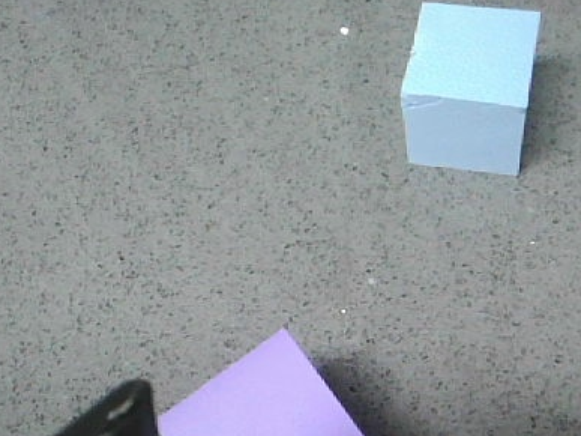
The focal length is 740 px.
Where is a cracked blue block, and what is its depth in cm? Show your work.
Pixel: (466, 92)
Opposite edges: (455, 167), (477, 8)
Size in the image = √((477 - 455)² + (167 - 8)²) = 161 px
Physical size ≈ 8.2 cm
Distance = focal length × physical size / size in the image = 740 × 8.2 / 161 = 37.7 cm
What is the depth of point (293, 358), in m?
0.294
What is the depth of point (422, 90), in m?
0.353
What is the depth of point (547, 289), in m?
0.364
